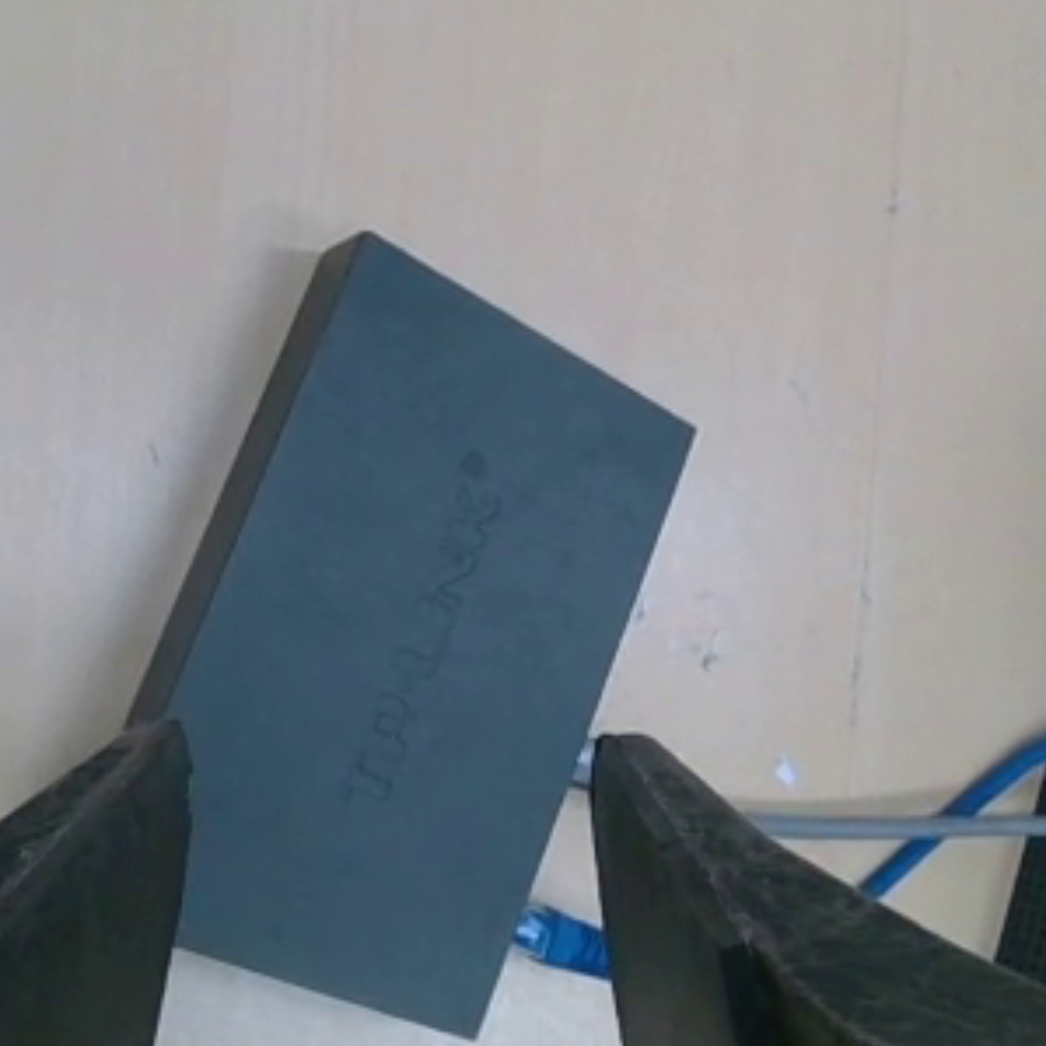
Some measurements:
- Is the width of the dark switch under 5 cm? Answer in JSON.
- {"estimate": false}
- To get the dark switch to the blue connector, which way does it have to go in the frame: down or up? Answer in JSON.
- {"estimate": "down"}
